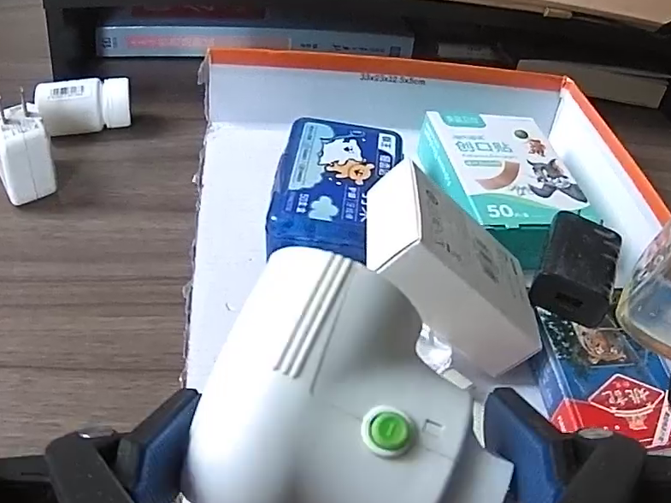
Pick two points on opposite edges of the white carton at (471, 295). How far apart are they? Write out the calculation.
True span ≈ 9.2 cm
Edges: (373, 186), (528, 358)
Span in pixels = sqrt((528 - 373)^2 + (358 - 186)^2) = 232 px
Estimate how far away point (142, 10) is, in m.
0.404
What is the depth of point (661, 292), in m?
0.148
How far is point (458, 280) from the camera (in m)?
0.218
